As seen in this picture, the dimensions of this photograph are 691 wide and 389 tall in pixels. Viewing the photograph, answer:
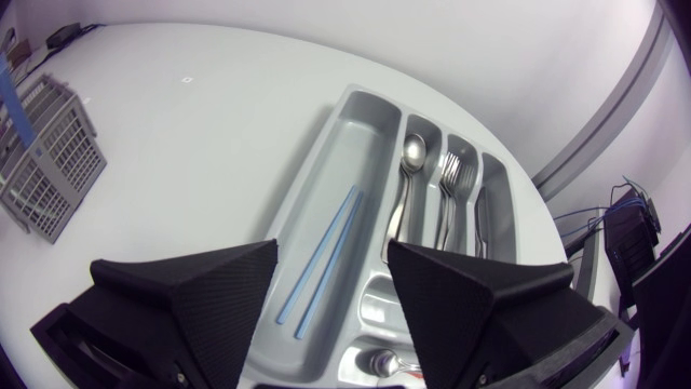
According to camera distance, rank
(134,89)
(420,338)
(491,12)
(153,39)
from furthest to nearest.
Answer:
(153,39) → (491,12) → (134,89) → (420,338)

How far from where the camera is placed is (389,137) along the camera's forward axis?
0.327 metres

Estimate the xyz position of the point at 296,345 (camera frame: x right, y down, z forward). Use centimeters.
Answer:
(-3.4, 14.2, 17.9)

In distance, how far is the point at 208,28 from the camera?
1.579 ft

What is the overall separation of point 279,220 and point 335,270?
0.077m

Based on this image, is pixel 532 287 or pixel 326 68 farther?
pixel 326 68

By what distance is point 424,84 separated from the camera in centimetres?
53.1

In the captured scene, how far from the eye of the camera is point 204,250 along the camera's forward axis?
0.684 feet

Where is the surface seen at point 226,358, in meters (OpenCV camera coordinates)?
(-0.037, 0.059, 0.061)

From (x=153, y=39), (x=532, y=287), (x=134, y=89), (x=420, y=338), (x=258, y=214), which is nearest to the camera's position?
(x=532, y=287)

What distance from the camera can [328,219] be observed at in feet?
0.857

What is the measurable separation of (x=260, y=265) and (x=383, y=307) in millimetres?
161

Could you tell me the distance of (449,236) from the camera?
28.5cm

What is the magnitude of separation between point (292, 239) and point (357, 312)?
99 millimetres

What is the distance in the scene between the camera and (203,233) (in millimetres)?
217

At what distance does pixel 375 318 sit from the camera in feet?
0.658

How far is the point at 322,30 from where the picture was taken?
0.510m

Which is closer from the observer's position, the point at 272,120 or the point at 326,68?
the point at 272,120

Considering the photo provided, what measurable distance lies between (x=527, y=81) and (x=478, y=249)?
511 mm

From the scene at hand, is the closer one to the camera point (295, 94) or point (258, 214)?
point (258, 214)

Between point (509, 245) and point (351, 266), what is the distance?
213 mm

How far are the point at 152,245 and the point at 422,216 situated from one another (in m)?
0.298

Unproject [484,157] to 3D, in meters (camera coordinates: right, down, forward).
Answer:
(0.230, -0.039, 0.330)
